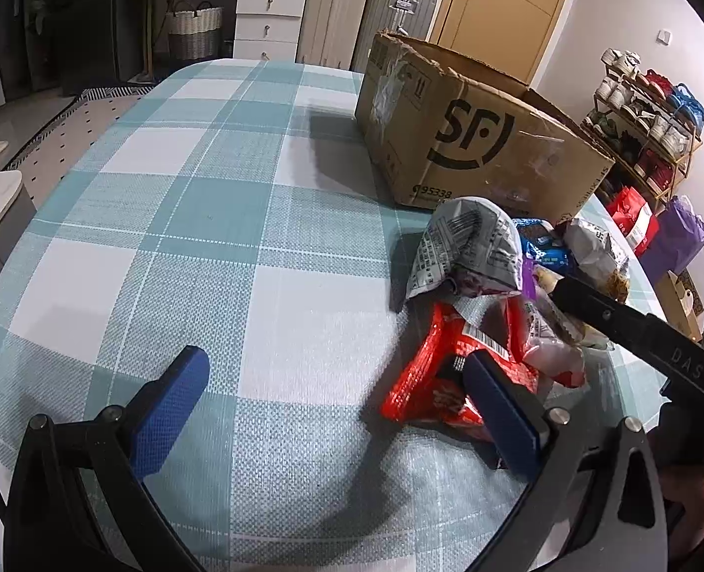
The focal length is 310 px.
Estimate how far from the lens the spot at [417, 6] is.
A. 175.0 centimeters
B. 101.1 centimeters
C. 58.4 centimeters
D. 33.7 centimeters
B. 101.1 centimeters
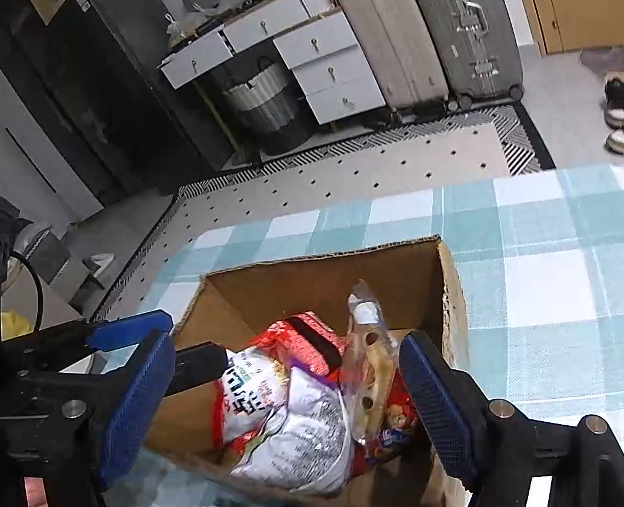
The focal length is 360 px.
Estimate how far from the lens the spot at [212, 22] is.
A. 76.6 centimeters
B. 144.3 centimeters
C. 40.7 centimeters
B. 144.3 centimeters
